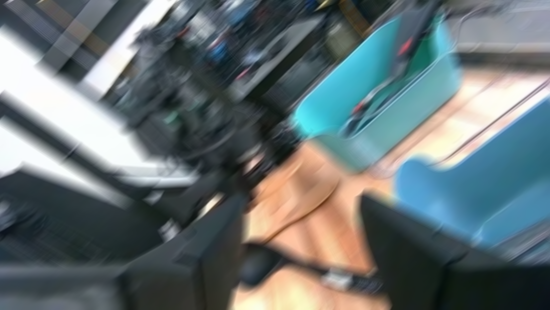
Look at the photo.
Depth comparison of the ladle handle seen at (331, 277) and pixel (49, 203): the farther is pixel (49, 203).
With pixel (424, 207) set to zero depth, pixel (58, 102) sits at 287.2 centimeters.
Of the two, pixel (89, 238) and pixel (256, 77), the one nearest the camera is pixel (256, 77).
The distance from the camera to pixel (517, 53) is 38.4 centimeters.
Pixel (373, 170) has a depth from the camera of 46.7 centimeters.
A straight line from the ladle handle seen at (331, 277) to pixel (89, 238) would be 273.7 centimeters long.
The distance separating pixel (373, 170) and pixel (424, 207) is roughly 22.2 centimeters.
